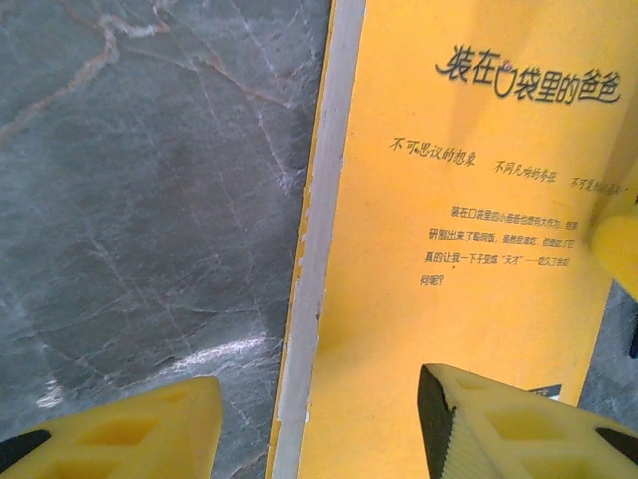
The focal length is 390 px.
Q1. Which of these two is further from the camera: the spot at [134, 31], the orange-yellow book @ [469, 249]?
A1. That would be the orange-yellow book @ [469, 249].

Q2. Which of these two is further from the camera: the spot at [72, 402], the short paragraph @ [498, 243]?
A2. That would be the short paragraph @ [498, 243].

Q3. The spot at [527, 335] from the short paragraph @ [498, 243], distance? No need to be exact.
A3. Looks like 4 centimeters.

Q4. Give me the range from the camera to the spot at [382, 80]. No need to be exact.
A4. The camera is 10 centimeters from the spot at [382, 80].

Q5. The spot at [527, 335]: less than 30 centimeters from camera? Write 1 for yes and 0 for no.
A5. 1

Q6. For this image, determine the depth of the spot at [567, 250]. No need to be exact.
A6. I'd say 15 centimeters.

